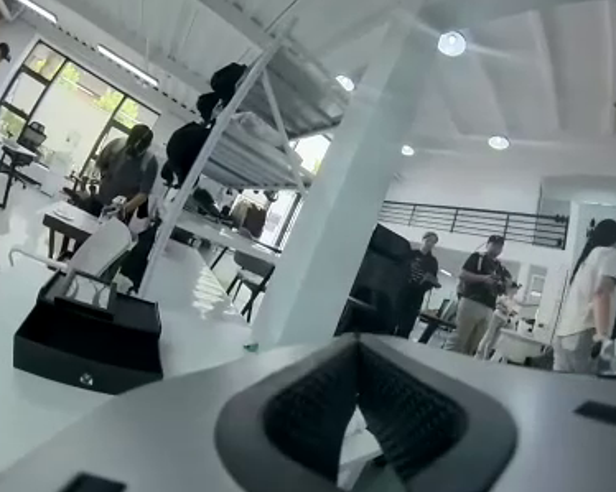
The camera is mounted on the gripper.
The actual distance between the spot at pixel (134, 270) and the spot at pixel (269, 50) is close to 38.2 in.
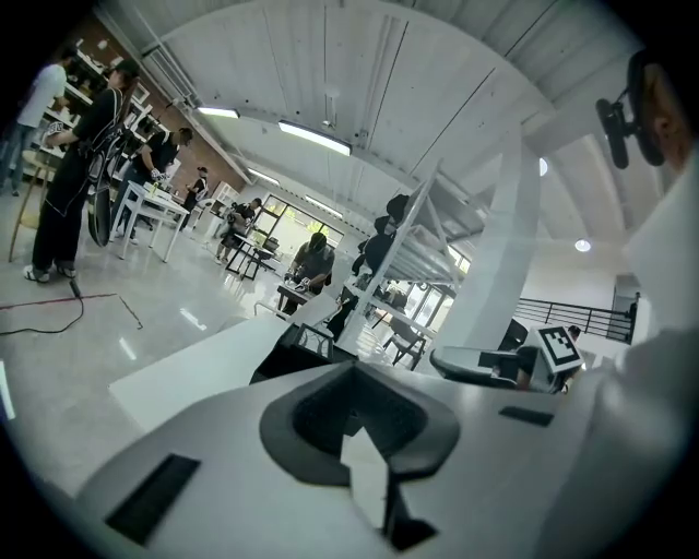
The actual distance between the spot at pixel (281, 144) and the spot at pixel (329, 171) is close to 48.4 in.
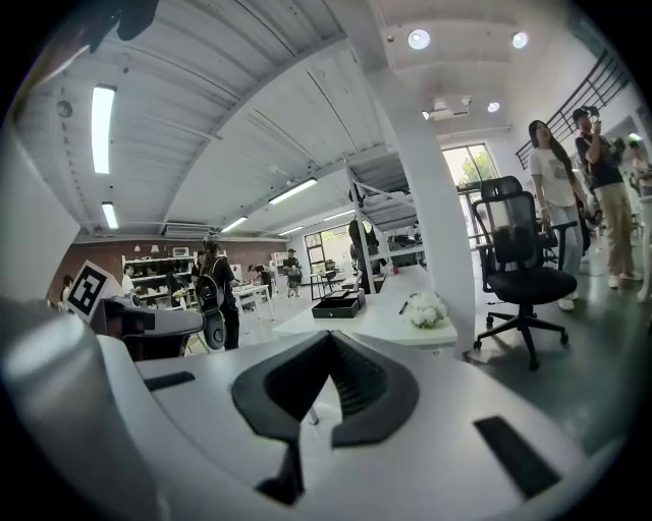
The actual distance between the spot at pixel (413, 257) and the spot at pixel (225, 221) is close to 205.7 in.
